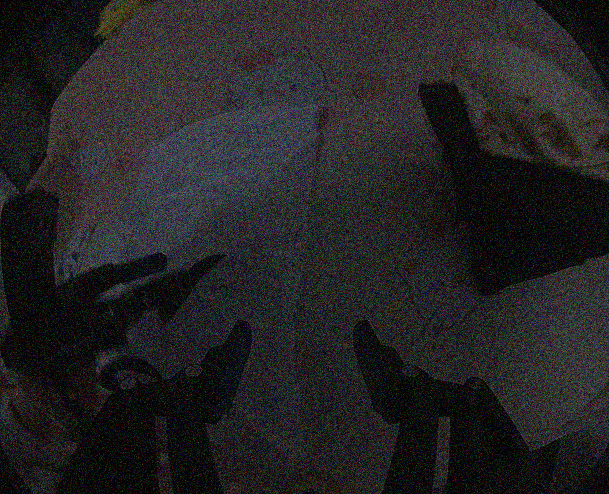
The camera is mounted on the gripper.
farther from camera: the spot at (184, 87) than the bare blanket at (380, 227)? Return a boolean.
true
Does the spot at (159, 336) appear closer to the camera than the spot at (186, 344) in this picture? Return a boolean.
false
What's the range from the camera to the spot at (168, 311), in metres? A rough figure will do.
The depth is 0.17 meters.
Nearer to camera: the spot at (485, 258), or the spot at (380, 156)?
The spot at (485, 258) is in front.
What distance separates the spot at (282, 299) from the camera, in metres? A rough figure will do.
That's 0.18 meters.
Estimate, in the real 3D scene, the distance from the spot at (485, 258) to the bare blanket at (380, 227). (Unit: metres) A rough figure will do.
Straight line: 0.10 meters.
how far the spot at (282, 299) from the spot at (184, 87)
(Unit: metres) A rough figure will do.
My estimate is 0.46 meters.
